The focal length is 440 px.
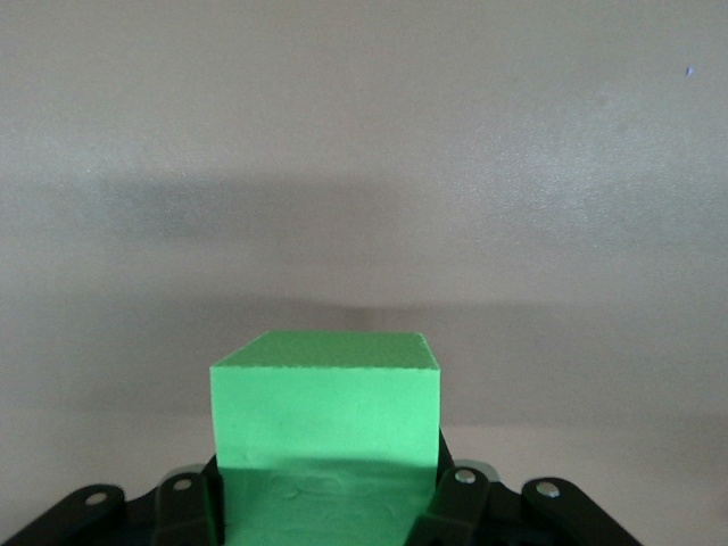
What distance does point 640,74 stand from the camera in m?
0.19

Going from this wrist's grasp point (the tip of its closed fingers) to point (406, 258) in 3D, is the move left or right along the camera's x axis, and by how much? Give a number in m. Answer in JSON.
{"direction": "right", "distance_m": 0.030}

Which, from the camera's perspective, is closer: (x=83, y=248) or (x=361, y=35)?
(x=361, y=35)

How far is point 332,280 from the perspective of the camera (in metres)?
0.22

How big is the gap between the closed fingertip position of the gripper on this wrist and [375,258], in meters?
0.08

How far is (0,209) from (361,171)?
0.602 ft

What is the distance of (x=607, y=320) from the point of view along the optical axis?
210 millimetres

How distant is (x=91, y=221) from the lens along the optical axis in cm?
21.8

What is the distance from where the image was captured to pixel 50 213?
0.22m

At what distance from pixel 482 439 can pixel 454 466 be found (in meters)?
0.12

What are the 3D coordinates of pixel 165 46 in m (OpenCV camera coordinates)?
(-0.093, -0.105, 0.200)

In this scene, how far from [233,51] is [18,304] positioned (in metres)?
0.17

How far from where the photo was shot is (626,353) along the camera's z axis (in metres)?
0.21

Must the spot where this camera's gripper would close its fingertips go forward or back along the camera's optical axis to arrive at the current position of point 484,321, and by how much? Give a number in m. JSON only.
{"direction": "forward", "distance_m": 0.051}

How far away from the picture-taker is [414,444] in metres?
0.11

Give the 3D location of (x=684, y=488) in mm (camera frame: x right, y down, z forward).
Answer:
(163, 110, 224)

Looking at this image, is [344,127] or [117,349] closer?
[344,127]

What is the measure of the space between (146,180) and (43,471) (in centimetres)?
17.5

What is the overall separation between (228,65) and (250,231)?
0.08m

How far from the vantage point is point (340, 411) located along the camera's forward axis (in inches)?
4.37

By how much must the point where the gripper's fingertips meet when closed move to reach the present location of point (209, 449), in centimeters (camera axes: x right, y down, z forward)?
(-7.4, 3.4, 7.1)

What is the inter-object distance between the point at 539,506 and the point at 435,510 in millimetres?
25

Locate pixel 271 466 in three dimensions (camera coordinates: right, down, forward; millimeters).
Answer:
(-25, 49, 113)

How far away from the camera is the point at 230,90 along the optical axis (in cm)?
20.2

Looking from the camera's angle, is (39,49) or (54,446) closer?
(39,49)
